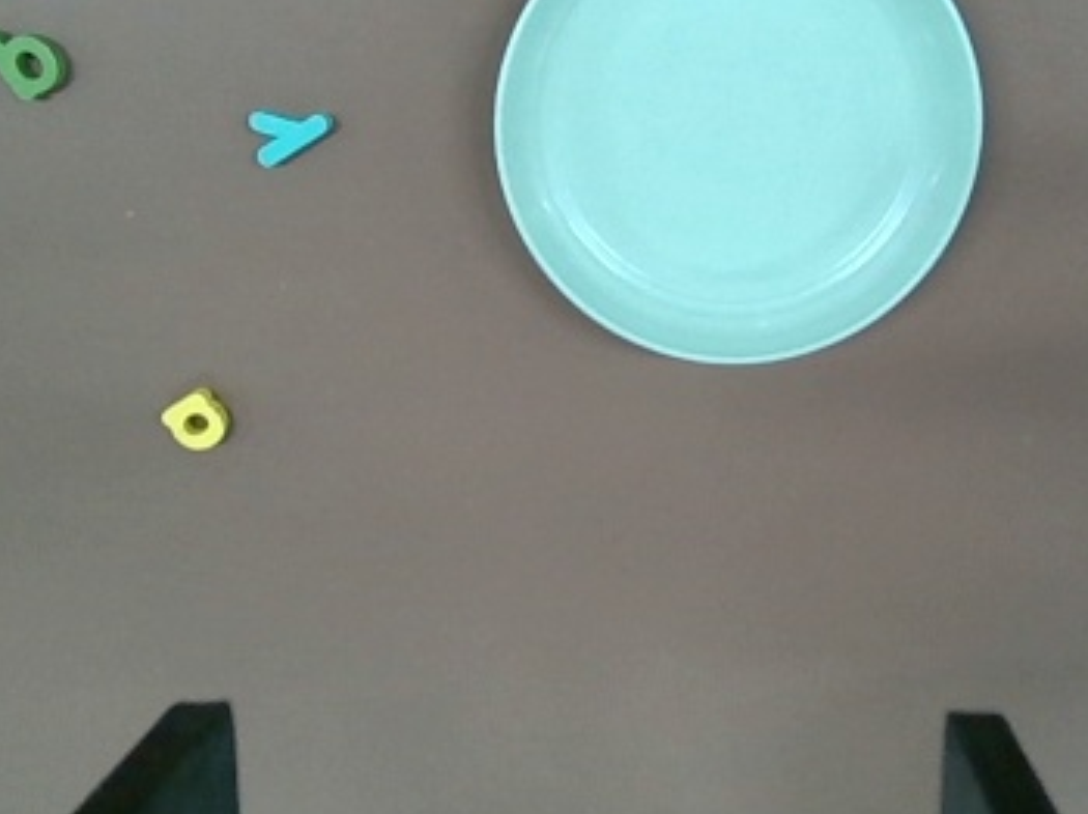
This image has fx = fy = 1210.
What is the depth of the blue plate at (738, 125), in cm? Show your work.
True span ≈ 19.7 cm
Opposite edges: (495, 121), (980, 121)
Span in the image = 980 - 495 = 485 px
Depth = focal length · true span / span in the image = 1210 · 19.7 / 485 = 49.1 cm
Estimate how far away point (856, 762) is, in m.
0.612
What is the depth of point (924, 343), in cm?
54.3
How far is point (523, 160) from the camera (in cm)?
50.0
